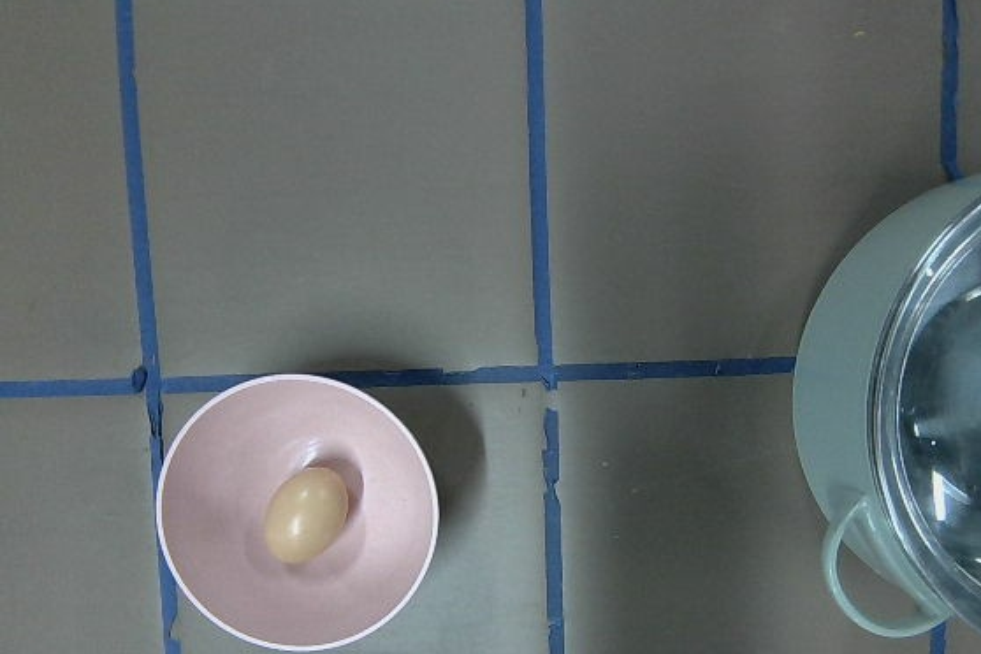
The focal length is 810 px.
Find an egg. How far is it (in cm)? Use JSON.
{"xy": [305, 517], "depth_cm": 46.5}
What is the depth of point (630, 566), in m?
0.502
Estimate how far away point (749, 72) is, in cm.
47.5
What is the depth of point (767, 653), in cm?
50.8
